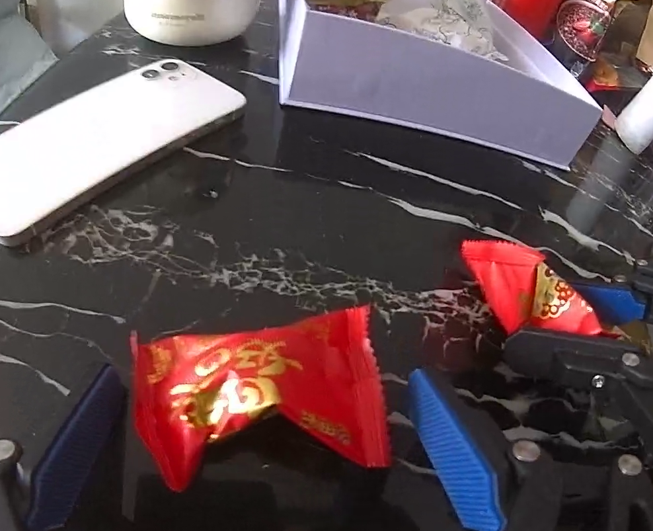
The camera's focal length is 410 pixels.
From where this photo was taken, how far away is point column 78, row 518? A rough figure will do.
3 inches
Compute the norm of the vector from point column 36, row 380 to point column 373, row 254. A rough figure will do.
5 inches
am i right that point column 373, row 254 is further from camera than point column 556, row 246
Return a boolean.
false
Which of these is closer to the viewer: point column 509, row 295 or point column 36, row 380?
point column 36, row 380
